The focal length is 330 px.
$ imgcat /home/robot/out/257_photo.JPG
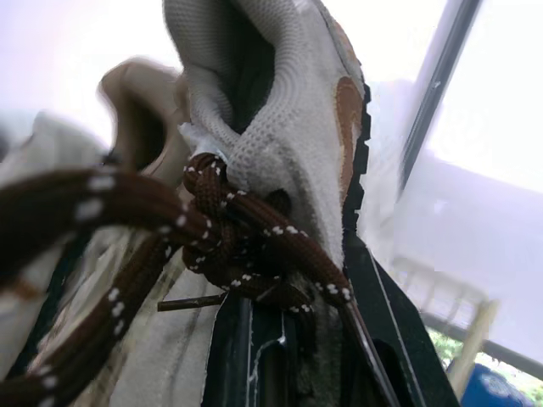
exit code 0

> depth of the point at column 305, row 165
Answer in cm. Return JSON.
{"value_cm": 6.4}
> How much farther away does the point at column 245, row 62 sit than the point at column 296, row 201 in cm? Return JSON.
{"value_cm": 2.4}
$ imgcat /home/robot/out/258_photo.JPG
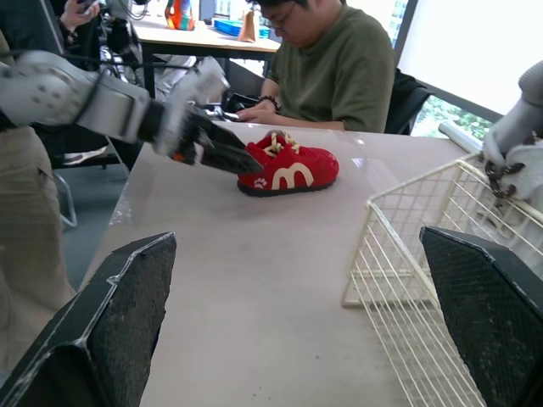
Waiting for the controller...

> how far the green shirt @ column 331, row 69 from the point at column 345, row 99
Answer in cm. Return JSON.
{"value_cm": 10.0}
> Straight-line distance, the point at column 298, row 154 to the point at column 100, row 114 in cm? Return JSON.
{"value_cm": 23.7}
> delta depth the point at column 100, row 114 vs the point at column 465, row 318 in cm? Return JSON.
{"value_cm": 25.5}
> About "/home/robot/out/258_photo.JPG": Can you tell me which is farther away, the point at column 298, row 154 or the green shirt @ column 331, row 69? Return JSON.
{"value": "green shirt @ column 331, row 69"}
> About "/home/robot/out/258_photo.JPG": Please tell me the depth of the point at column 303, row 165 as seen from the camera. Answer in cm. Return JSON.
{"value_cm": 44.1}
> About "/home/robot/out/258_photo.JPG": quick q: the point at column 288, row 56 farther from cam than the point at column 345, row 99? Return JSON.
{"value": true}
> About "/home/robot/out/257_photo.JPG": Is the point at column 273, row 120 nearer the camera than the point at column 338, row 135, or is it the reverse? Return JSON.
{"value": "point at column 273, row 120"}
